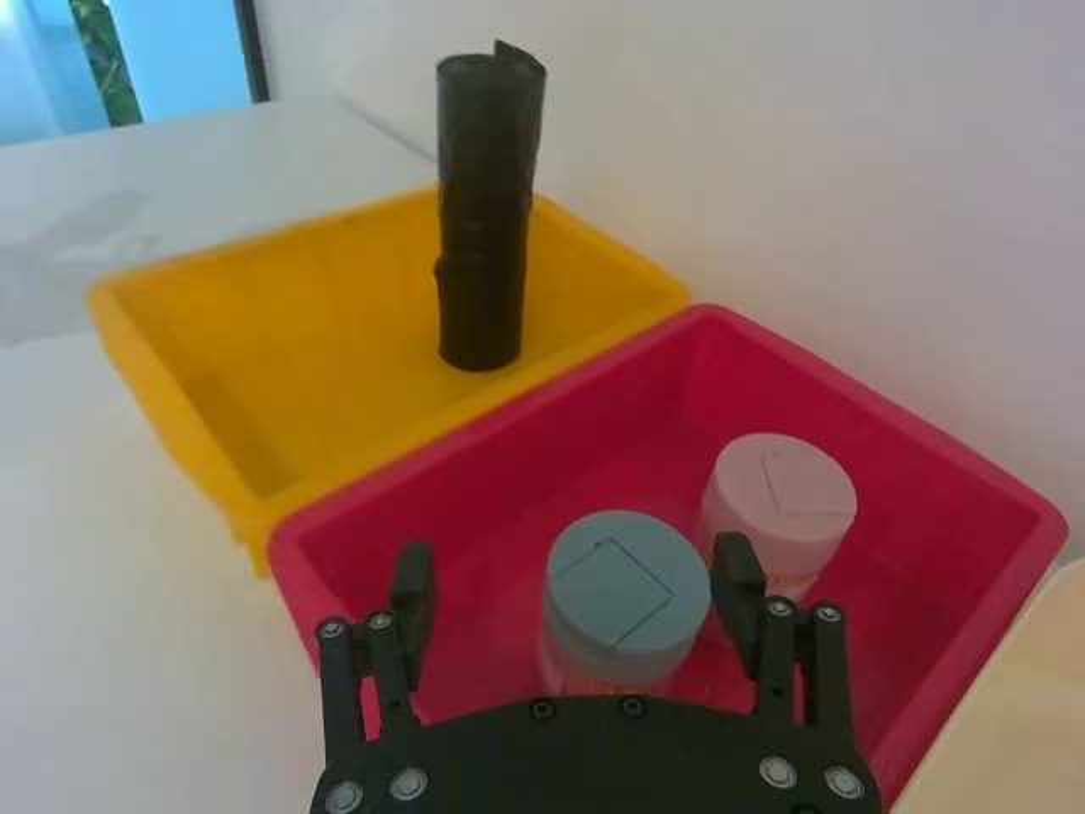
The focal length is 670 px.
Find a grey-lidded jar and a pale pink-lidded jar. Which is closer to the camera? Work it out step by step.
Grey-lidded jar: at (626, 597), depth ≈ 19.5 cm
Pale pink-lidded jar: at (778, 502), depth ≈ 22.8 cm
Depths: 19.5 < 22.8
Answer: grey-lidded jar
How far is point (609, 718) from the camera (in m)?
0.109
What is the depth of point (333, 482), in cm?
23.5
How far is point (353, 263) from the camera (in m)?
0.388
